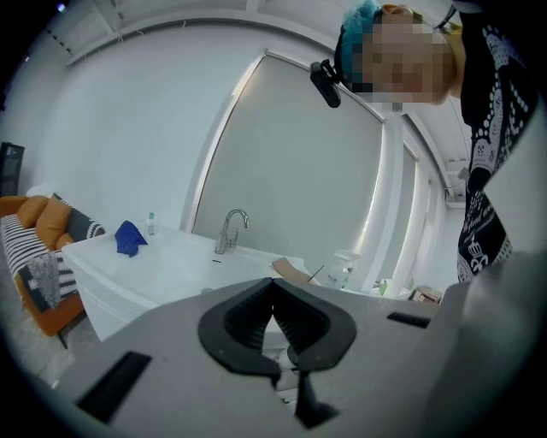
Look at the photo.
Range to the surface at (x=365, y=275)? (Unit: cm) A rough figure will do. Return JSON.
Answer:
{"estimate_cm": 107}
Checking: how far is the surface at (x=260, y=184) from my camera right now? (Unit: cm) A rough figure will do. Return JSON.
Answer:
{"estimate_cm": 90}
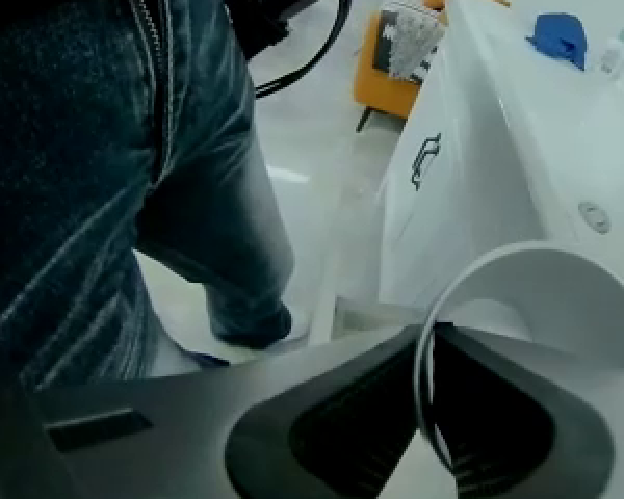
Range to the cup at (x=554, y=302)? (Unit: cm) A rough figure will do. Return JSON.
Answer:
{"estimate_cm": 10}
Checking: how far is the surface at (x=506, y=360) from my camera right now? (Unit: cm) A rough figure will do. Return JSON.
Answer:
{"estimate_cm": 7}
